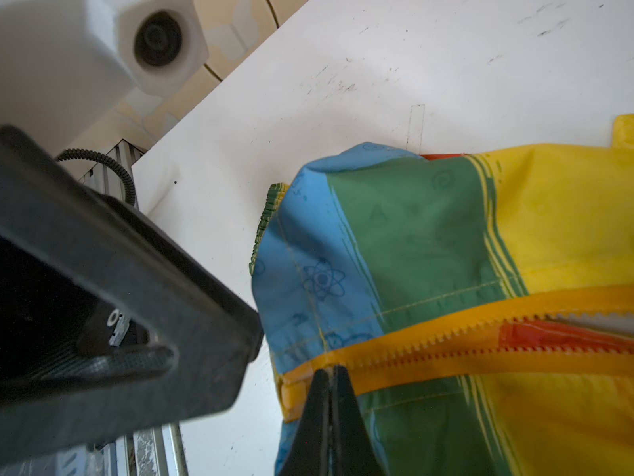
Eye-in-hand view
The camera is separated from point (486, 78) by 0.220 meters.
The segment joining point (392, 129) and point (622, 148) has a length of 0.152 meters.
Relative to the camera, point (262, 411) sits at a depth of 0.201 meters.
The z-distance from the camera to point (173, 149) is 0.390 meters.
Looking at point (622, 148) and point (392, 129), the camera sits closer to point (622, 148).
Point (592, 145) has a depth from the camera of 0.167 meters.
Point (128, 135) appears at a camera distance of 0.470 meters.
